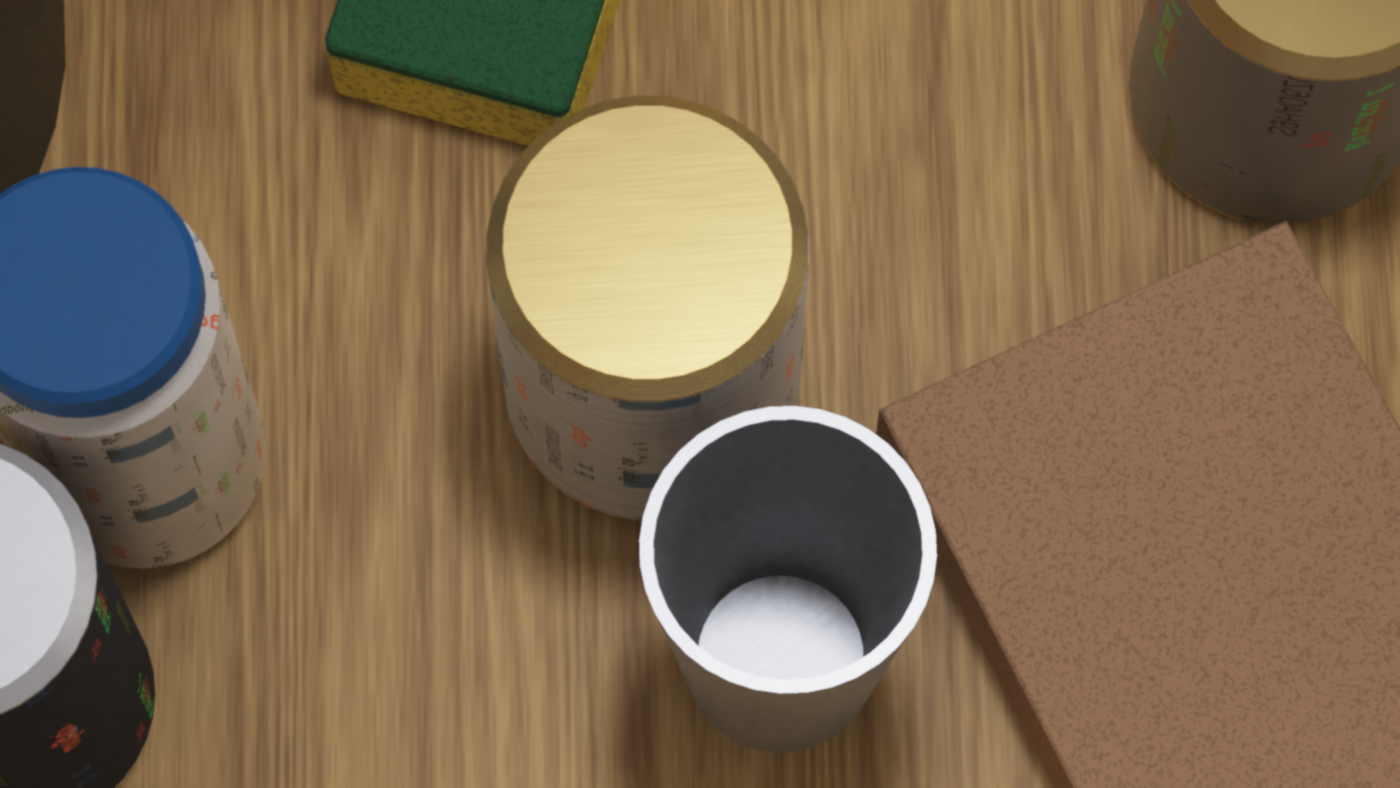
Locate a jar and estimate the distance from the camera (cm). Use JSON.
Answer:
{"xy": [124, 365], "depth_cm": 100.2}

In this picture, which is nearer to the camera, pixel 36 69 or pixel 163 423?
pixel 163 423

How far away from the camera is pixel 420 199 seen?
1162 millimetres

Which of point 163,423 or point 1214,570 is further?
point 1214,570

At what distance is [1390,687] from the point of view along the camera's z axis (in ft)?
3.594

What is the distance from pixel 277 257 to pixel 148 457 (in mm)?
126

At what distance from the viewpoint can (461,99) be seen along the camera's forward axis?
45.09 inches

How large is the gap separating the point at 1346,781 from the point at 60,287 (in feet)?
1.073

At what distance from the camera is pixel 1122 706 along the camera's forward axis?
1.094 m

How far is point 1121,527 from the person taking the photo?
3.632 feet

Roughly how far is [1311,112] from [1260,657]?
0.132 metres

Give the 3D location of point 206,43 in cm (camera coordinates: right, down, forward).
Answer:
(-12.7, -9.0, 117.4)

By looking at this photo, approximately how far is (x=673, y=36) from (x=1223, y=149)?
0.493 feet

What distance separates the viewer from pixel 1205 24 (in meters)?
1.062

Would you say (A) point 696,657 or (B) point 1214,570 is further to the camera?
(B) point 1214,570

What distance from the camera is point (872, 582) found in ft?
3.586

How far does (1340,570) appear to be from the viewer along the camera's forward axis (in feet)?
3.622

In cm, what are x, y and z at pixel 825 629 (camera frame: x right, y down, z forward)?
(3.1, 5.8, 112.4)
